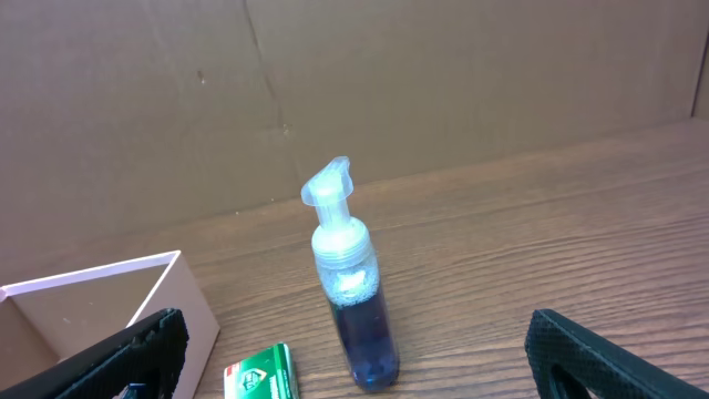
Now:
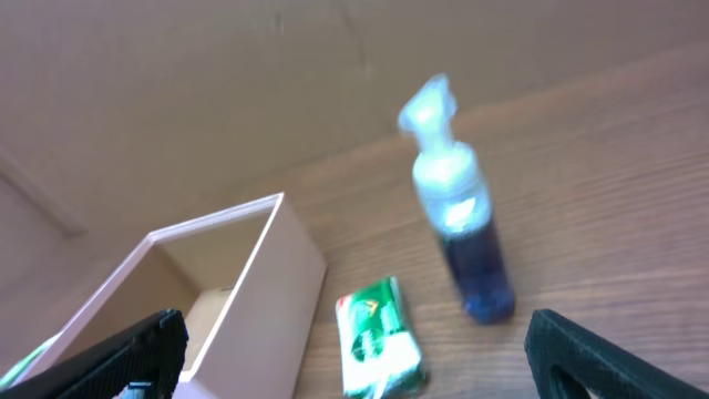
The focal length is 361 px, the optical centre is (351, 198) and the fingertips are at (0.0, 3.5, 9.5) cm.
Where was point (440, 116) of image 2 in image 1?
[338, 194]
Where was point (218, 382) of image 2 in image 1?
out of view
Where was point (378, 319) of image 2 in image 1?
[266, 389]
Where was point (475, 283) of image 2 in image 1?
[363, 351]
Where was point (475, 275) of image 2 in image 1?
[363, 343]
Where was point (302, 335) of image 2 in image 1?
out of view
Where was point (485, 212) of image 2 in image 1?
[373, 284]
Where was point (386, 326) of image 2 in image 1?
[273, 396]
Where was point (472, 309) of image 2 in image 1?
[358, 379]
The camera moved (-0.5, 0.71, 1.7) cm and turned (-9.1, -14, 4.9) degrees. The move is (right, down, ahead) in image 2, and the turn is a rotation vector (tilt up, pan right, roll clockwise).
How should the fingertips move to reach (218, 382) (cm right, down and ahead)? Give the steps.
Match in image 1: out of view, so can't triangulate
Depth by eye ≈ 21.3 cm
Right of the camera ≈ -7.9 cm
Down from the camera ≈ 11.0 cm
Offset = (right, down, depth) - fingertips = (-7.9, 11.0, 21.3) - (0.0, 3.5, 9.5) = (-7.9, 7.5, 11.8) cm
Would closing now pinch that exact spot? no
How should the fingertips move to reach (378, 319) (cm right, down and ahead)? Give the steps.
Match in image 1: (266, 389)
Lens distortion: small
Corrected for the turn = (266, 389) rotated by (9.1, 14, -4.9) degrees = (371, 320)
Parallax in x = 371 - 378 = -7 px, too small to triangulate
Depth by eye ≈ 27.6 cm
Right of the camera ≈ 2.1 cm
Down from the camera ≈ 9.4 cm
Offset = (right, down, depth) - fingertips = (2.1, 9.4, 27.6) - (0.0, 3.5, 9.5) = (2.1, 5.9, 18.1) cm
Would closing now pinch that exact spot? no
